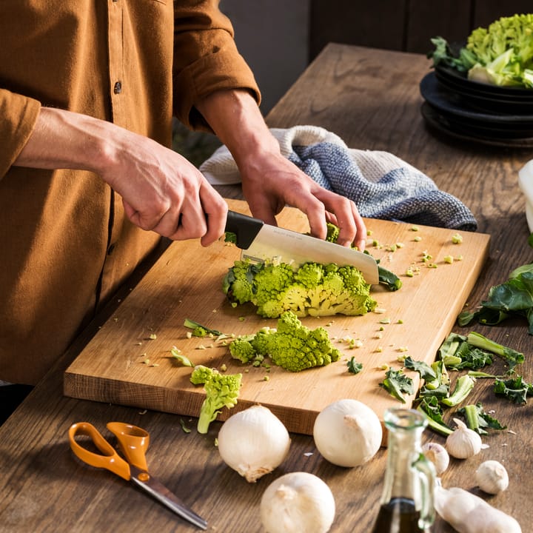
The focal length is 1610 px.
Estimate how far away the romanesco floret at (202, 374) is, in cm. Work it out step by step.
Opposite edges: (191, 372), (217, 372)
True size: about 3.3 cm
Size in the image = 217 - 191 = 26 px
Distance = focal length * true size / size in the image = 1610 * 3.3 / 26 = 204.3 cm
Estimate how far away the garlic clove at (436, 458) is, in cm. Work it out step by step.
Opposite edges: (427, 442), (445, 471)
True size: about 4.0 cm
Size in the image = sqrt((445 - 427)^2 + (471 - 442)^2) = 34 px
Distance = focal length * true size / size in the image = 1610 * 4.0 / 34 = 189.4 cm
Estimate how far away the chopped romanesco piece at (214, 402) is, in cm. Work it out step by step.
Opposite edges: (201, 365), (201, 434)
True size: about 8.4 cm
Size in the image = 434 - 365 = 69 px
Distance = focal length * true size / size in the image = 1610 * 8.4 / 69 = 196.0 cm
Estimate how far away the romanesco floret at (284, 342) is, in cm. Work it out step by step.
Opposite edges: (229, 352), (339, 352)
True size: about 14.1 cm
Size in the image = 339 - 229 = 110 px
Distance = focal length * true size / size in the image = 1610 * 14.1 / 110 = 206.4 cm
